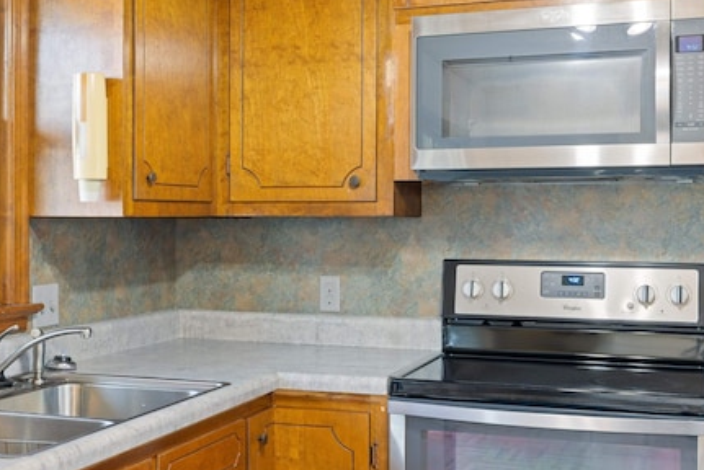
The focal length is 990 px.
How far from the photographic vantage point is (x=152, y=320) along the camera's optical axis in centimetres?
309

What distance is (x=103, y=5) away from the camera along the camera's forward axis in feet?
7.97

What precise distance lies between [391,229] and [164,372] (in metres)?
0.89

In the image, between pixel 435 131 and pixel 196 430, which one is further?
pixel 435 131

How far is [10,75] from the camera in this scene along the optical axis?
2468mm

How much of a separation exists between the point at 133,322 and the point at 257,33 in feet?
3.10

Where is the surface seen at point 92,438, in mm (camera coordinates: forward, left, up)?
(1777, 471, -369)

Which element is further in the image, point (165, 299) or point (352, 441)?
point (165, 299)

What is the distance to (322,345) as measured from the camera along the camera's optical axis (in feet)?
10.1

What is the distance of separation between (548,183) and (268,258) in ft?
3.01

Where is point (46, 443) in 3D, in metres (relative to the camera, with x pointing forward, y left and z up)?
(2.02, 0.63, -0.43)

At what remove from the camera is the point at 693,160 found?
95.9 inches

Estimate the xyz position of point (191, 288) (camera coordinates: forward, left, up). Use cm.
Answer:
(329, 53, -18)

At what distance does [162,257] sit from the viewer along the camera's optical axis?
3223 mm

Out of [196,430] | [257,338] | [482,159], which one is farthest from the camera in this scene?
[257,338]

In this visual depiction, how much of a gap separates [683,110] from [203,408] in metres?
1.36

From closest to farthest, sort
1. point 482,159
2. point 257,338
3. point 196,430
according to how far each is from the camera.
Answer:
1. point 196,430
2. point 482,159
3. point 257,338

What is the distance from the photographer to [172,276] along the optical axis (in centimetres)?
328

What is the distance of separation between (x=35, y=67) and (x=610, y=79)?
4.80 ft

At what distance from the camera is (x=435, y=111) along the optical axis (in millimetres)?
2670

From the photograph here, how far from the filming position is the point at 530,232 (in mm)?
2934

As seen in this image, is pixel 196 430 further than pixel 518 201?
No

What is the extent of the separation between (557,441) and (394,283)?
34.2 inches
